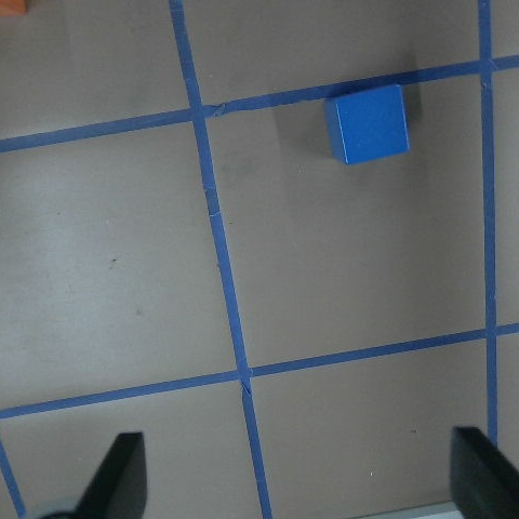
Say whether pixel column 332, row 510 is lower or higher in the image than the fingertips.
lower
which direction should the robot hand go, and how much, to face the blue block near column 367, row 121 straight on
6.8 cm right; 13.5 cm up
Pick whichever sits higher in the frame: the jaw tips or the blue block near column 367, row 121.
the blue block near column 367, row 121
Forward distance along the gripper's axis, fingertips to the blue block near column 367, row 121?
22.6 cm
